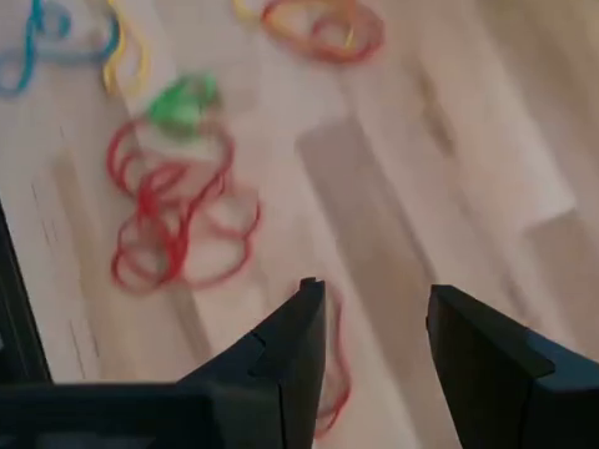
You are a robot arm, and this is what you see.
What's the camera depth reading for point [69, 309]?
25.5 cm
Please report the distance between the lens and point [468, 110].
22.9 cm
What distance is point [55, 243] from the camera at?
26.1 cm
